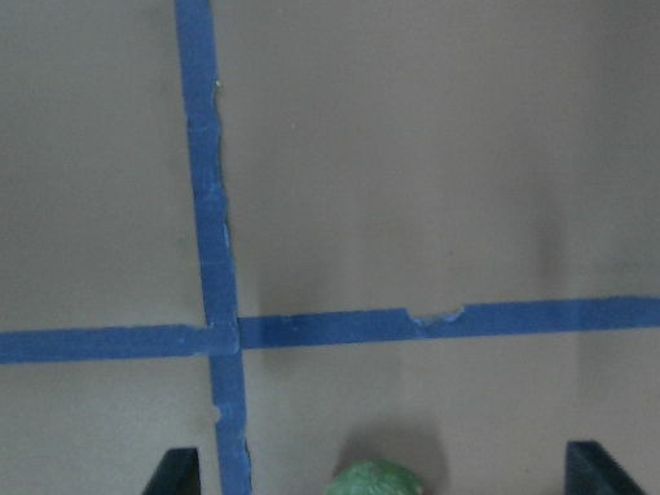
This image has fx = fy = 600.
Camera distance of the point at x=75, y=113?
~166 mm
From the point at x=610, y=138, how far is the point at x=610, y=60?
~21 mm
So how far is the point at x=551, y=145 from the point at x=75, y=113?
~132 mm
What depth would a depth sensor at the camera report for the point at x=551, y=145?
~165 mm
